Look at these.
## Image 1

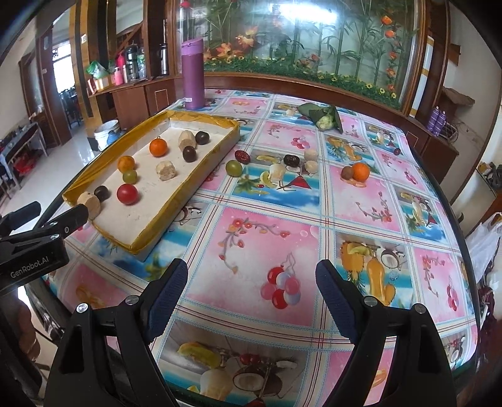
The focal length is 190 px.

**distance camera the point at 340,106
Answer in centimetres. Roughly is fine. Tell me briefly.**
The point at 340,106 sits about 108 centimeters away.

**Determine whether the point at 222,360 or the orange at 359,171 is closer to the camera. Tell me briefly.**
The point at 222,360, I think.

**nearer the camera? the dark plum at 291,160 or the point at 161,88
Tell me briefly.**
The dark plum at 291,160 is closer to the camera.

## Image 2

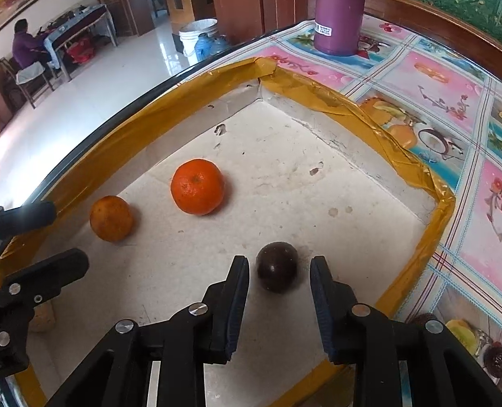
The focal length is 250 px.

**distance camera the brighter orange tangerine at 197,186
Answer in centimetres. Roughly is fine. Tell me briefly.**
Looks like 15 centimeters.

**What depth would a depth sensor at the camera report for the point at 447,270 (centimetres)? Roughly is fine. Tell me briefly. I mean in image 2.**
Around 12 centimeters.

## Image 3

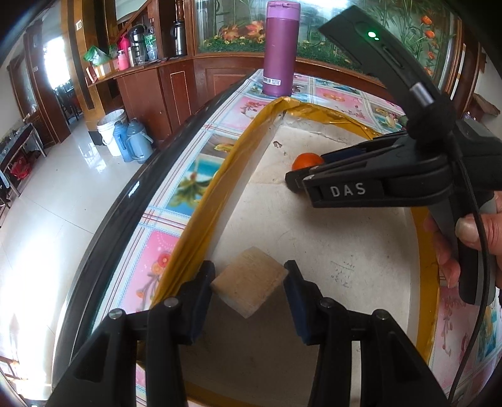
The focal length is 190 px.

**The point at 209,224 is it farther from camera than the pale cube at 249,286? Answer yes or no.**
yes

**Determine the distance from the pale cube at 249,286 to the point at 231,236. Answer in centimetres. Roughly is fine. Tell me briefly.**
Around 6 centimeters, point to point.

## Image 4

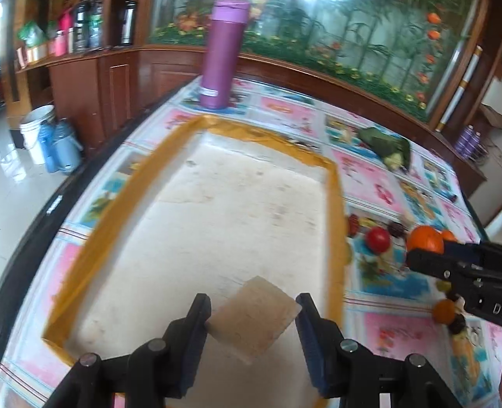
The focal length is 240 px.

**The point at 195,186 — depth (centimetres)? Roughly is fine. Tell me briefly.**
26 centimeters or so.

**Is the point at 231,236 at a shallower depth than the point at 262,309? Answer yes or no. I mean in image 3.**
no

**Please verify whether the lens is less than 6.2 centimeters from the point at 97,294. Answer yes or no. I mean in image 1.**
no

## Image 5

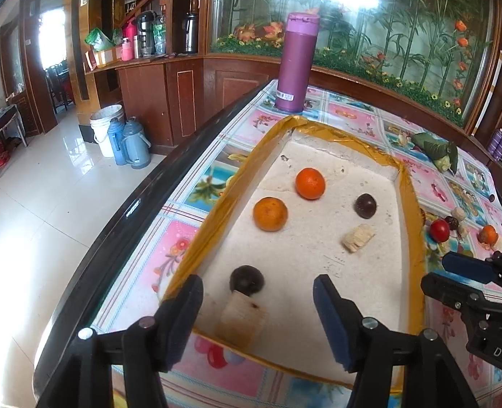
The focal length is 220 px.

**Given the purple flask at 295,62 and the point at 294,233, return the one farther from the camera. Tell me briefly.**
The purple flask at 295,62 is deeper.

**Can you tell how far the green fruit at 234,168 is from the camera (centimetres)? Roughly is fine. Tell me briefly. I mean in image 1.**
Its depth is about 28 centimeters.

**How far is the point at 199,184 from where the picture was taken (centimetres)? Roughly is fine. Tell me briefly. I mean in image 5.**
Looks like 25 centimeters.

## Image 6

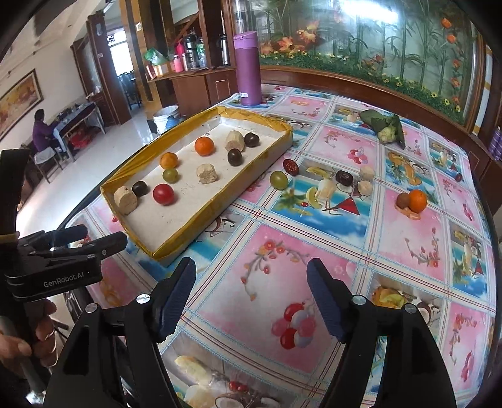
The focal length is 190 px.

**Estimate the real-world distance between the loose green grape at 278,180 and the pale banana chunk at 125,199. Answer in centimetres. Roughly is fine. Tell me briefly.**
Around 22 centimeters, point to point.

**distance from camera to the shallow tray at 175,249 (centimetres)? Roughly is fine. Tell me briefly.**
Somewhere near 19 centimeters.

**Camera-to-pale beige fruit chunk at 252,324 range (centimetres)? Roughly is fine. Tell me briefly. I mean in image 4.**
9 centimeters or so.

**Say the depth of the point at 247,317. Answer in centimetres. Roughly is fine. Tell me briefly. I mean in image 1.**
Somewhere near 15 centimeters.

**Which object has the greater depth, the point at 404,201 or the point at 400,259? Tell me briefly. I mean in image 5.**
It would be the point at 404,201.

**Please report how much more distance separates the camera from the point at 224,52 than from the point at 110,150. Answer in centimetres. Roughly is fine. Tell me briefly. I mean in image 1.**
My estimate is 74 centimeters.

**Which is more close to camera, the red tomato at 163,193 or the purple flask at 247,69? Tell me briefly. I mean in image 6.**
The red tomato, I think.

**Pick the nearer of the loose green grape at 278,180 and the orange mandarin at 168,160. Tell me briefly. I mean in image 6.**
Looks like the loose green grape.

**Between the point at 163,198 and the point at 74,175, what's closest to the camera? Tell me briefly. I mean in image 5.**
The nearer one is the point at 163,198.

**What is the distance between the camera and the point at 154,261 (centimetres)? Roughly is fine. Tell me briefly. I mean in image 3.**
It's about 14 centimeters away.

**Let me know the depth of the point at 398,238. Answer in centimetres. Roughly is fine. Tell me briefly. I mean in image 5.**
Roughly 21 centimeters.

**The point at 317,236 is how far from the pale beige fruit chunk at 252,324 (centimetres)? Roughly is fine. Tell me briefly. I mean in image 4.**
Estimated: 17 centimeters.

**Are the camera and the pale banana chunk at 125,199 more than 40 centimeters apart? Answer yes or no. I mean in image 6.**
no

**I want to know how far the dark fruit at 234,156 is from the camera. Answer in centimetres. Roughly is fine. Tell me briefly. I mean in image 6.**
It's about 29 centimeters away.

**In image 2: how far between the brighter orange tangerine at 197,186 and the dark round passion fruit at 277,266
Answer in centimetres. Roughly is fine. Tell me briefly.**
Around 7 centimeters, point to point.

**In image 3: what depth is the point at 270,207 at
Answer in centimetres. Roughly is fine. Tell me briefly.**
Maybe 17 centimeters.

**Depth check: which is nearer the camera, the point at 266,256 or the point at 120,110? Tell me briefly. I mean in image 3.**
The point at 266,256 is closer to the camera.

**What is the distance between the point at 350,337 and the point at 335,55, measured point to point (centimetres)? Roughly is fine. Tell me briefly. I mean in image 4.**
Best guess: 135 centimeters.

